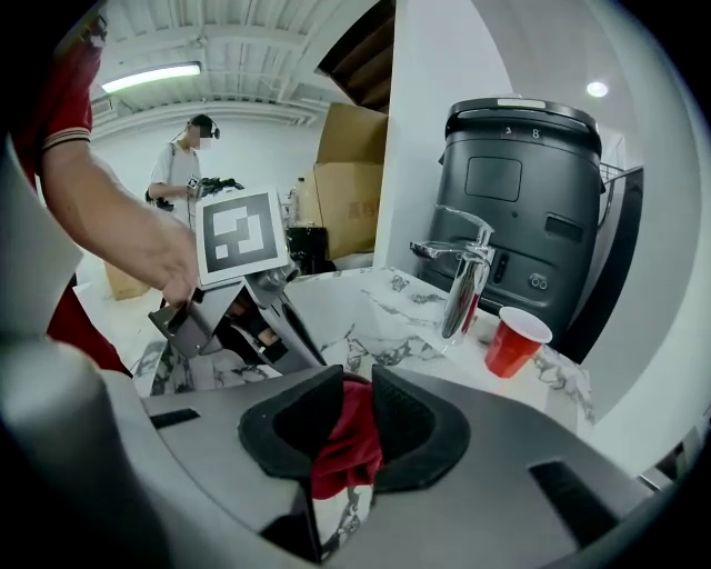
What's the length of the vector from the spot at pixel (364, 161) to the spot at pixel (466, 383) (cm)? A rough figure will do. approx. 96 centimeters
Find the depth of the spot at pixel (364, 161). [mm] approx. 752 millimeters
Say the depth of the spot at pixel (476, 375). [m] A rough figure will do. approx. 0.17 meters
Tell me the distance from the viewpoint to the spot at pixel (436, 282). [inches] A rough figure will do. approx. 22 inches
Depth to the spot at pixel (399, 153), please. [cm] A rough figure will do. approx. 57 centimeters
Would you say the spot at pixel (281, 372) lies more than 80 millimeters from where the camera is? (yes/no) yes
